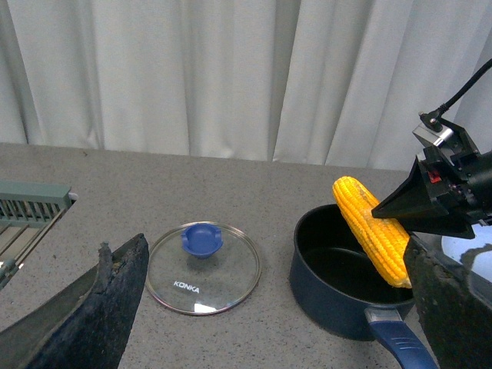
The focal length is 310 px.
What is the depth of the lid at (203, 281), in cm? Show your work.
Real size ~ 12.4 cm
Edge pixels: (203, 222), (203, 314)
Apparent size = 314 - 222 = 92 px
Distance = focal length * real size / apparent size = 310 * 12.4 / 92 = 41.8 cm
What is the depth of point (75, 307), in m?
0.066
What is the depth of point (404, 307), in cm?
32.2
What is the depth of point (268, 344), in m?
0.355
